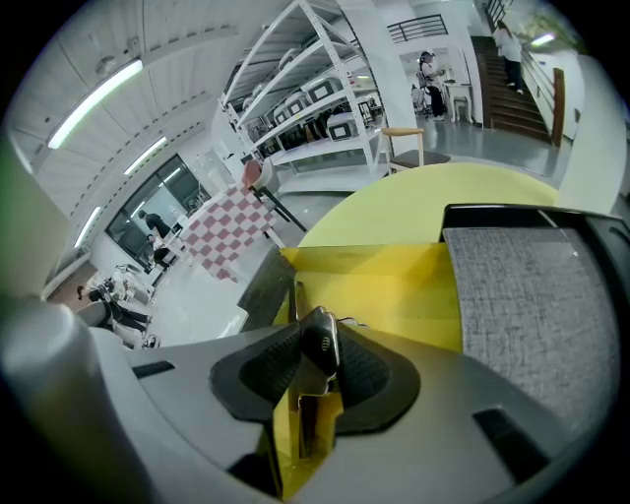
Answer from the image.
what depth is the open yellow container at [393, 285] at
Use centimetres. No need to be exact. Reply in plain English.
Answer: The z-distance from the camera to the open yellow container at [393, 285] is 14 cm.
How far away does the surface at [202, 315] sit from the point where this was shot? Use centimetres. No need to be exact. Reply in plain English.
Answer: The surface at [202, 315] has a depth from the camera of 147 cm.
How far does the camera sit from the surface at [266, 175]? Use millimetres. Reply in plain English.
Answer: Seen from the camera, the surface at [266, 175] lies at a depth of 1298 mm.
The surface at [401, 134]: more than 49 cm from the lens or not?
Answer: yes
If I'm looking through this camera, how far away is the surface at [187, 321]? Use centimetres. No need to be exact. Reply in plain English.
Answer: Along the camera's viewing axis, the surface at [187, 321] is 151 cm out.
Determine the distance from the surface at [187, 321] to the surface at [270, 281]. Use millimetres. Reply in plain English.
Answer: Measured point to point, the surface at [187, 321] and the surface at [270, 281] are 2350 mm apart.
